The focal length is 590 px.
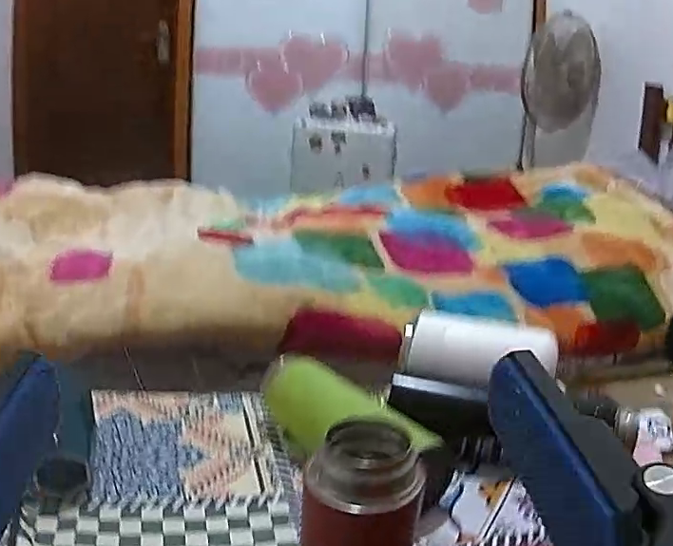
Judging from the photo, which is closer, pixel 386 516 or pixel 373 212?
pixel 386 516

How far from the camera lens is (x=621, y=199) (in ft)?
4.190

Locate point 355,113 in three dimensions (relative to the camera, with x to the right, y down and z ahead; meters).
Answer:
(0.076, -0.582, 2.087)

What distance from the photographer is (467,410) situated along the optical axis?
0.442 metres

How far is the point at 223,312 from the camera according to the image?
720 millimetres

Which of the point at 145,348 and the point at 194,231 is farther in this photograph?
the point at 194,231

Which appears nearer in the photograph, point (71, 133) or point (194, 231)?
point (194, 231)

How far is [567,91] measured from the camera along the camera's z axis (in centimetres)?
191.3

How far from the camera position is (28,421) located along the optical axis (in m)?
0.095

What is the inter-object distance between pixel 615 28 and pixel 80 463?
219.7 cm

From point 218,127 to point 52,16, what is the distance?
115.7cm

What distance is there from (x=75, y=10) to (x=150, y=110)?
0.647 meters

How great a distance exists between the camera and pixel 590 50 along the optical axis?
1.884 metres

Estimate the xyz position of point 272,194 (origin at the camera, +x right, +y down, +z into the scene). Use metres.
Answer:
(-0.263, -0.323, 2.378)

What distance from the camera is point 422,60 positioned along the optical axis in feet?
7.534

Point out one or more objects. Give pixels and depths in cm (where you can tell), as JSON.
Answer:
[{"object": "green bottle", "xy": [333, 418]}, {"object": "dark red steel cup", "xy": [356, 527], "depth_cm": 25.6}, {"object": "colourful quilt", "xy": [276, 271], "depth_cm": 81.3}, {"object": "white bottle", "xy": [475, 351], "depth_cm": 49.8}, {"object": "black bottle", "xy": [437, 404], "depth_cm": 44.9}]

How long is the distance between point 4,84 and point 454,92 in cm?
220.0

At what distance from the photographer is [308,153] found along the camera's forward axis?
197.0 centimetres
